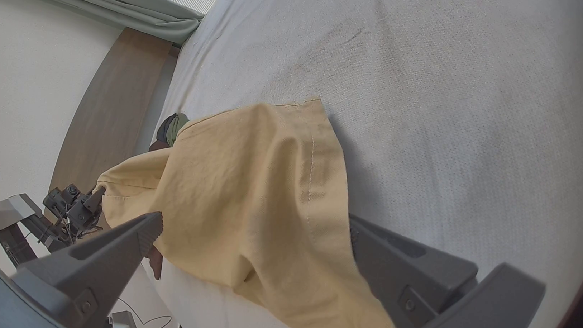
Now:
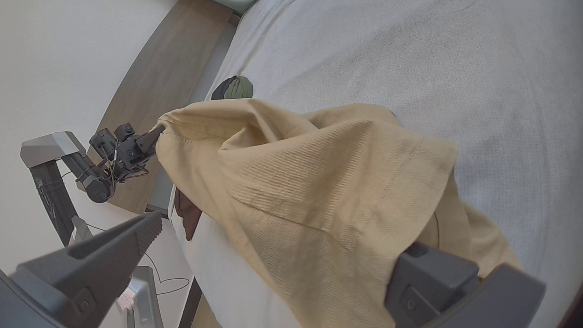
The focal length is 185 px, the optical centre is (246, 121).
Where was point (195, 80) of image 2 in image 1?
[141, 118]
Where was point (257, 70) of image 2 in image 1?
[192, 106]
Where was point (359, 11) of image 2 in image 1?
[267, 49]
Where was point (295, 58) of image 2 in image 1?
[219, 97]
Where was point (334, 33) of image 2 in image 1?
[247, 72]
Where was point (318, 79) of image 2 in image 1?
hidden
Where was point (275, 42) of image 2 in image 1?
[205, 78]
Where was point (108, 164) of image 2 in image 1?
[64, 222]
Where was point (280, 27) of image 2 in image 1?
[209, 63]
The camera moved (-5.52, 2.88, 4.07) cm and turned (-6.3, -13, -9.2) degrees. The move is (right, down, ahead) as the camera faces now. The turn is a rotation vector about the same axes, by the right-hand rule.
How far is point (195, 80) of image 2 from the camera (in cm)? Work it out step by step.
Same point in image 1: (141, 118)
Lens distortion: too large to triangulate
Depth ≈ 108.6 cm
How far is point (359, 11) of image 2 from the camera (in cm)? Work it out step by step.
Same point in image 1: (267, 49)
Lens distortion: too large to triangulate
Depth ≈ 24.2 cm
